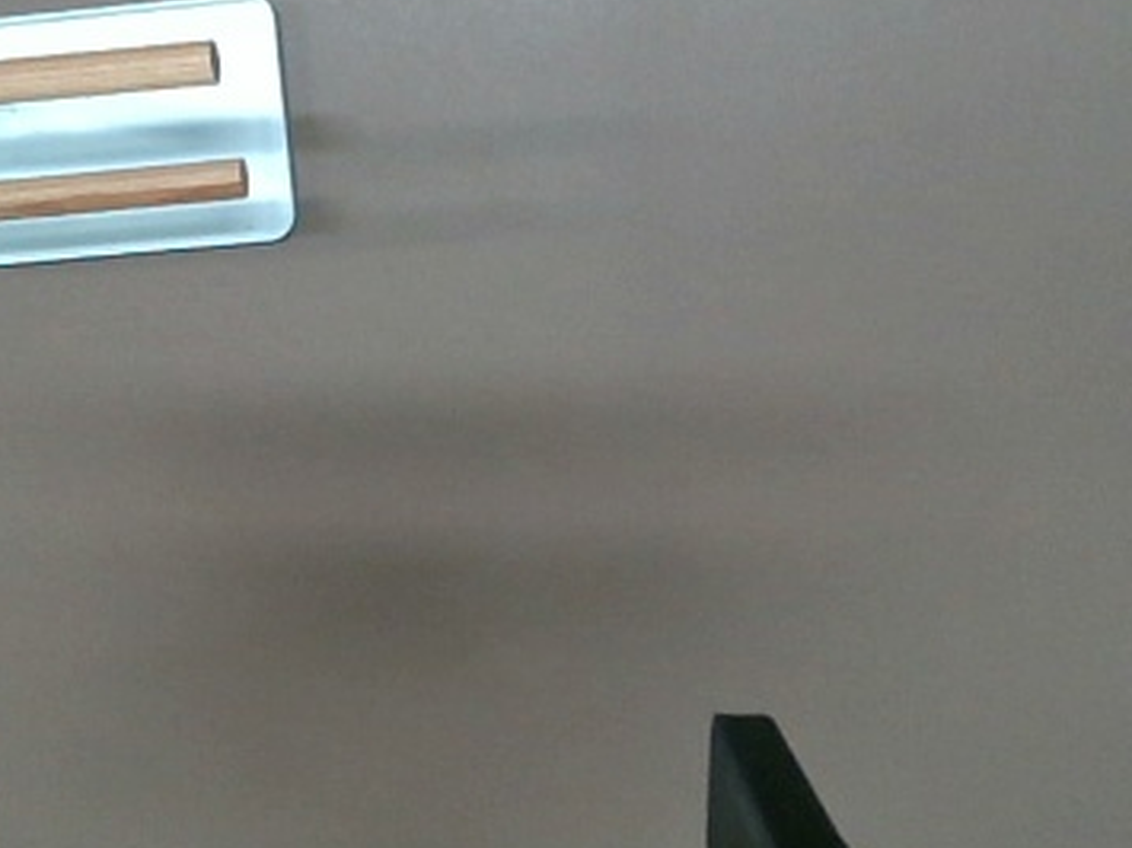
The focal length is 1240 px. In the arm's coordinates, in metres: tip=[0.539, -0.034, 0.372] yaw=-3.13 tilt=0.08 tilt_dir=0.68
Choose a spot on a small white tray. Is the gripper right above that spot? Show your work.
Small white tray: at (231, 119)
Spot straight below the gripper: (459, 290)
Error right in the image: about -0.096 m
Error up in the image: about 0.076 m
Image right, in the arm's axes = (cos(yaw), sin(yaw)) = (cos(-3.13), sin(-3.13)) = (-1.000, -0.012)
Image up, in the arm's axes = (-sin(yaw), cos(yaw)) = (0.012, -1.000)
Move = error right * image right + error up * image up = -0.096 * (-1.000, -0.012) + 0.076 * (0.012, -1.000) = (0.097, -0.075) m
Goal = tip + move = (0.539, -0.034) + (0.097, -0.075) = (0.636, -0.109) m
Distance to move = sqrt(0.097^2 + (-0.075)^2) = 0.123 m
Lined up (within 0.02 m)? 0.123 >= 0.02, so no
